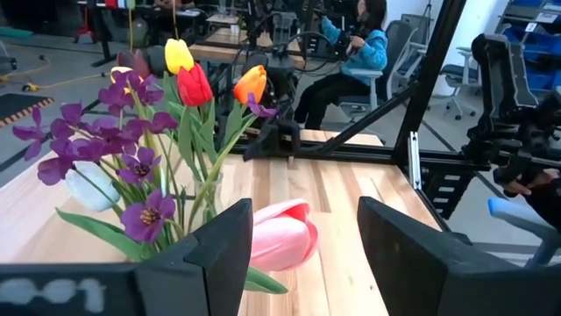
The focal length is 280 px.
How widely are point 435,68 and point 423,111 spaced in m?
0.110

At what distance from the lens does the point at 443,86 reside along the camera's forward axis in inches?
163.65

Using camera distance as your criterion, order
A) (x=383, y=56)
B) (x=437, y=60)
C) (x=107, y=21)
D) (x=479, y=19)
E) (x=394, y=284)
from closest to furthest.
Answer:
1. (x=394, y=284)
2. (x=437, y=60)
3. (x=383, y=56)
4. (x=479, y=19)
5. (x=107, y=21)

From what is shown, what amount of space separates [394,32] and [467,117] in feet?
7.147

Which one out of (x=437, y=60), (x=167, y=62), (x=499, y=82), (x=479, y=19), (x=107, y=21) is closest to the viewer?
(x=167, y=62)

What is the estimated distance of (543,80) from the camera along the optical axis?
401.2 centimetres

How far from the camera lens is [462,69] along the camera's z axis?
155.47 inches

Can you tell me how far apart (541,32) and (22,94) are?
6294mm

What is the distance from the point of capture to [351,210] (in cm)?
64.1

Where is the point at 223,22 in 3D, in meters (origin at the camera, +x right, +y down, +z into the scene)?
(-0.447, -1.056, 2.158)

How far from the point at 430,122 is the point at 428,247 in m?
3.851

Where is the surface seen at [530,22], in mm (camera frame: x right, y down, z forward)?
(3327, -1853, 3770)

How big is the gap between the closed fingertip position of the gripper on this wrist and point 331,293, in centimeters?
40.3

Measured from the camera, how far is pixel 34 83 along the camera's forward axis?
305.5cm

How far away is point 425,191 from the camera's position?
892 mm

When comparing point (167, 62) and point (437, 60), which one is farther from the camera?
point (437, 60)

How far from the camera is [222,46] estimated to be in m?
1.787

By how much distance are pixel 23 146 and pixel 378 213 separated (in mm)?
2836

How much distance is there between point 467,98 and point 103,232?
16.021 ft

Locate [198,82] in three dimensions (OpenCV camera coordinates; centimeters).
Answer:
(-9.4, -8.8, 31.9)

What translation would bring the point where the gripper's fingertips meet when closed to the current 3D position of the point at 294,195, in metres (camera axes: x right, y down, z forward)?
(0.019, 0.062, 0.559)

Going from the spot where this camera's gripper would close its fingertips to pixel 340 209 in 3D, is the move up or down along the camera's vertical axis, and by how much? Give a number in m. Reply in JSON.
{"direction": "down", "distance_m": 0.090}

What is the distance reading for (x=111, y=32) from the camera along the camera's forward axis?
4.268 metres

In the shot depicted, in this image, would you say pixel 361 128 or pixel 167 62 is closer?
pixel 167 62

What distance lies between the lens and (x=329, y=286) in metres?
0.466

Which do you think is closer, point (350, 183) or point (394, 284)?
point (394, 284)

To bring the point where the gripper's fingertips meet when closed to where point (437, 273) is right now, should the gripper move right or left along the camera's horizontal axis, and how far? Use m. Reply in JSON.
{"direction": "right", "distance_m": 0.023}
